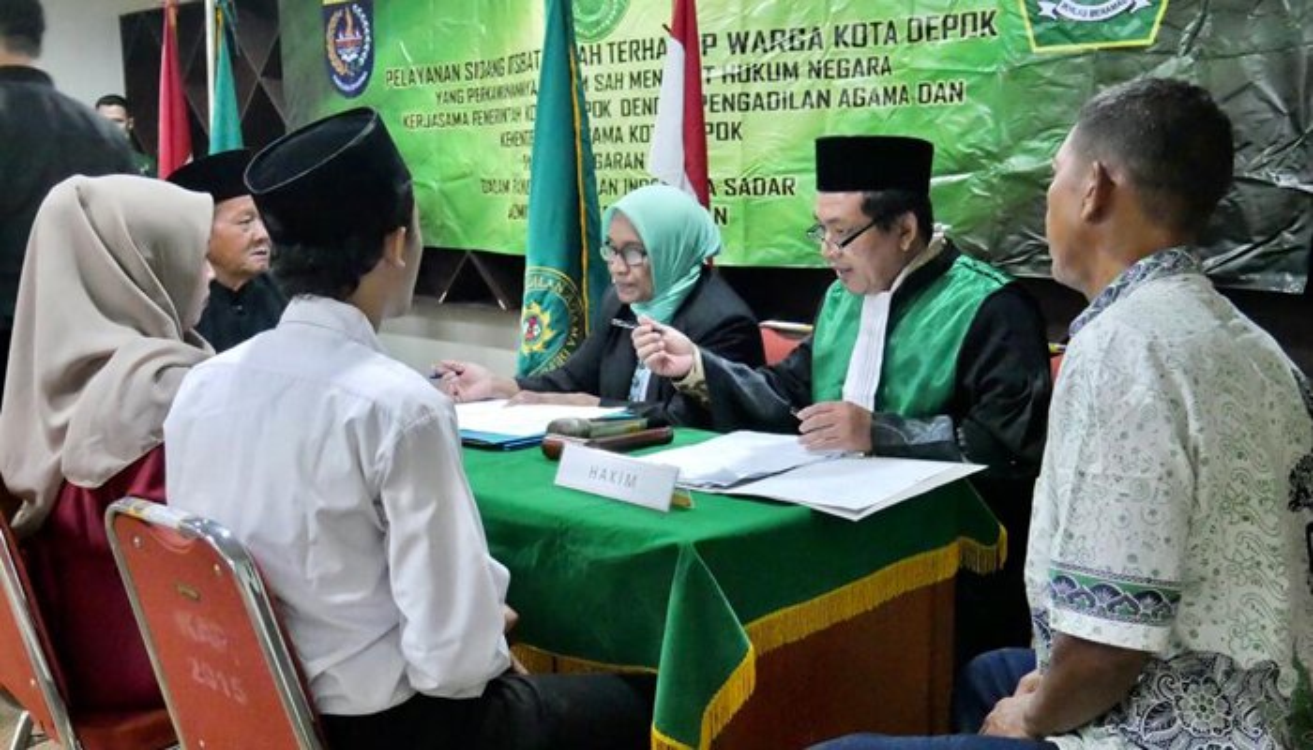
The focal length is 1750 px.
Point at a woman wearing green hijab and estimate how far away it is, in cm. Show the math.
Pixel: (640, 287)
Edges: (460, 400), (719, 246)
Size in the image = √((719 − 460)² + (400 − 246)²) = 301 px
Physical size ≈ 60.2 cm
Distance = focal length × physical size ÷ size in the image = 1750 × 60.2 ÷ 301 = 350.0 cm
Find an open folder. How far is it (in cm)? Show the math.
Pixel: (807, 473)
Edges: (642, 458), (980, 469)
Size in the image = √((980 − 642)² + (469 − 458)²) = 338 px
Physical size ≈ 48.5 cm
Distance = focal length × physical size ÷ size in the image = 1750 × 48.5 ÷ 338 = 251.1 cm
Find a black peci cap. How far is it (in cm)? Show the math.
Pixel: (332, 180)
Edges: (252, 195), (406, 167)
Size in the image = √((406 − 252)² + (195 − 167)²) = 157 px
Physical size ≈ 19.8 cm
Distance = focal length × physical size ÷ size in the image = 1750 × 19.8 ÷ 157 = 220.7 cm
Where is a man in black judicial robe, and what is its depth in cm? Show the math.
Pixel: (908, 359)
Edges: (818, 141), (1028, 640)
Size in the image = √((1028 − 818)² + (640 − 141)²) = 541 px
Physical size ≈ 92.9 cm
Distance = focal length × physical size ÷ size in the image = 1750 × 92.9 ÷ 541 = 300.5 cm
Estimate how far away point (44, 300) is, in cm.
264.3
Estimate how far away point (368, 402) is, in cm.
210.8
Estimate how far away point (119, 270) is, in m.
2.665
